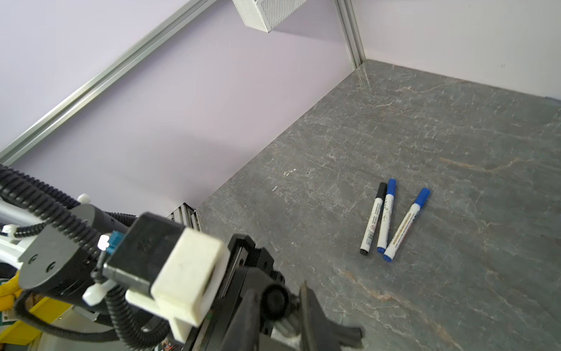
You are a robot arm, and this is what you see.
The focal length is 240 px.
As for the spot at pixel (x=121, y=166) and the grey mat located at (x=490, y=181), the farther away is the spot at pixel (x=121, y=166).
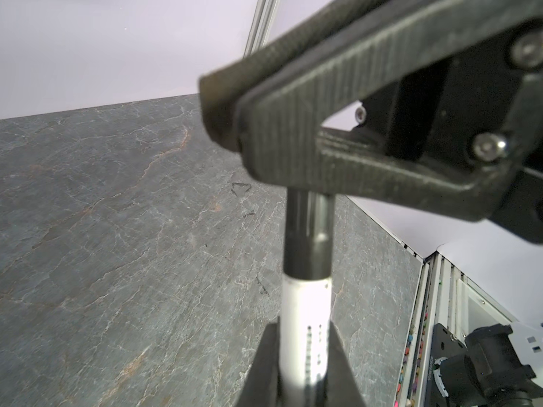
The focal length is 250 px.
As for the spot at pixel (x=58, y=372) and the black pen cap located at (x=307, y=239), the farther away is the spot at pixel (x=58, y=372).
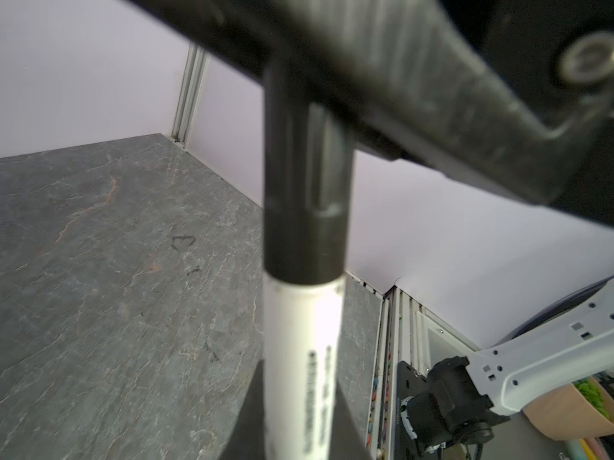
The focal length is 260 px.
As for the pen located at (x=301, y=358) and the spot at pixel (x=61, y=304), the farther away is the spot at pixel (x=61, y=304).
